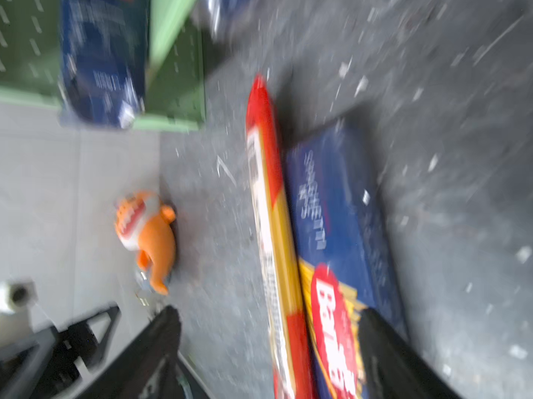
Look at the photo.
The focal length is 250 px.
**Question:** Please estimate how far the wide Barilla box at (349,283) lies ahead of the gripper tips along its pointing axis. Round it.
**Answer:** Still 0.06 metres.

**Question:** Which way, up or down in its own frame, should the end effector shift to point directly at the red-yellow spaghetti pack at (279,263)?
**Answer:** Shift down.

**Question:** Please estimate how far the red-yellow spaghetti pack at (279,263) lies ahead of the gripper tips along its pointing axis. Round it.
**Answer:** Still 0.09 metres.

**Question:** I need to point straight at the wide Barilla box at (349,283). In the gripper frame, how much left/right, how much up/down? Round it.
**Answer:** Go 0.05 metres to the right and 0.05 metres down.

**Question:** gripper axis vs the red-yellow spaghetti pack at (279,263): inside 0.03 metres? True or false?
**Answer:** false

